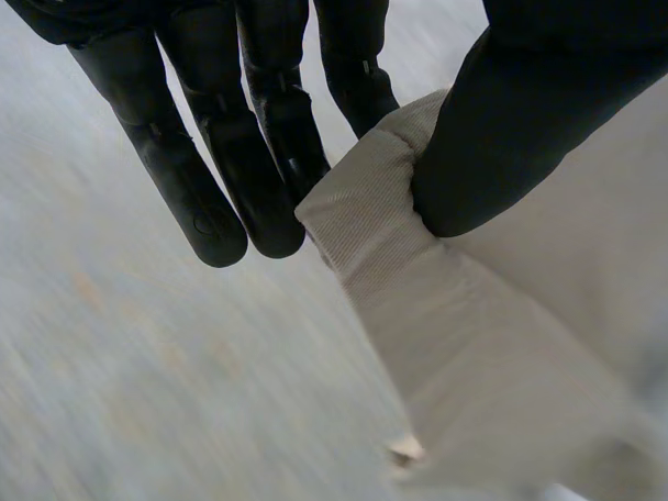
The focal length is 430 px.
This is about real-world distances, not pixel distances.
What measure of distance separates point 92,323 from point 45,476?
0.625 feet

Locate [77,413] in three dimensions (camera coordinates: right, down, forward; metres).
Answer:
(-0.328, 0.209, 0.544)

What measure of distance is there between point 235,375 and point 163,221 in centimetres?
24.3

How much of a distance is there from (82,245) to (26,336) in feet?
0.457

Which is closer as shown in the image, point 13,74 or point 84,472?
point 84,472

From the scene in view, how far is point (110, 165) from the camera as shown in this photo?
643mm

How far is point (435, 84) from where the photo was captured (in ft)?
2.289

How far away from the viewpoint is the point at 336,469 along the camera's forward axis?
0.531 m

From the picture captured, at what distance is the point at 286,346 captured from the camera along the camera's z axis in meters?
0.573

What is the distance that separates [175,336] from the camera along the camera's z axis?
57.4 cm

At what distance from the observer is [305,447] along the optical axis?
53.8 centimetres

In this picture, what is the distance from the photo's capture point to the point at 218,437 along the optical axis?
539 millimetres

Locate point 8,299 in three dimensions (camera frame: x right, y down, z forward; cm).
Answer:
(-44.5, 6.7, 58.3)

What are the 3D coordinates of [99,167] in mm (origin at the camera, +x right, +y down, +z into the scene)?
(-349, -124, 641)

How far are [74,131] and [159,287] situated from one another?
0.288 m

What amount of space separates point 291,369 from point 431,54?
54.9cm

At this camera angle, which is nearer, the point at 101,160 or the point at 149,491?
the point at 149,491

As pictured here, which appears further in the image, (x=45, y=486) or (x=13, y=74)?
(x=13, y=74)

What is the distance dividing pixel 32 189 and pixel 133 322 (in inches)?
10.17

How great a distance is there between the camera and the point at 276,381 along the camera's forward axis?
560 mm

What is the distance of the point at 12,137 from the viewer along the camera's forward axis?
0.651 metres
